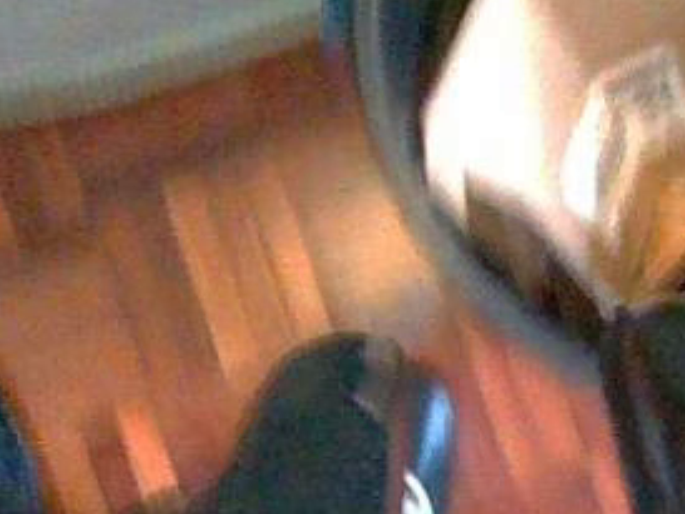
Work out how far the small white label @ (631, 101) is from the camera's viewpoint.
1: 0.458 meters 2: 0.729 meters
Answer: 1
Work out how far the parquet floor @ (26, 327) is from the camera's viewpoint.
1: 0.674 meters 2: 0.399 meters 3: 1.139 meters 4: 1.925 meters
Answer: 1
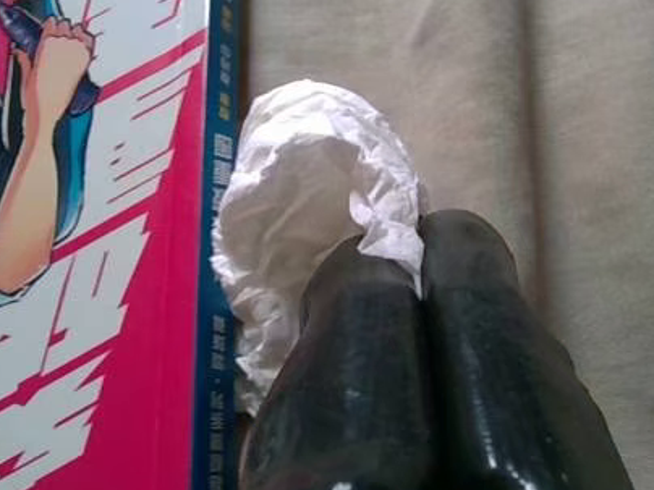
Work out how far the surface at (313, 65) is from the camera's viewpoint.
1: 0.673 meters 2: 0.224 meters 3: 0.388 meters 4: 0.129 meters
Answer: 4
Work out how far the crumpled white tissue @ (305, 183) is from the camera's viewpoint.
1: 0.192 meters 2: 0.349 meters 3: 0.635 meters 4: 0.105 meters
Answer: 4
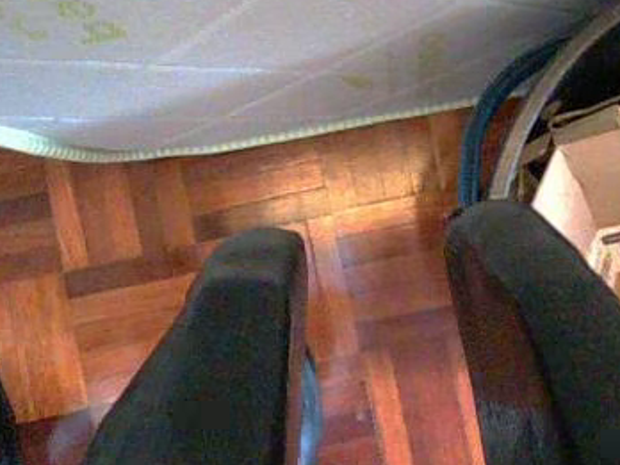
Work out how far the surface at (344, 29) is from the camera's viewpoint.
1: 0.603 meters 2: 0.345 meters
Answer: 2
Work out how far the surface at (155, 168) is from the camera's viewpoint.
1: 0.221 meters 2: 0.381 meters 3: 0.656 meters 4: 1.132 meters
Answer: 3
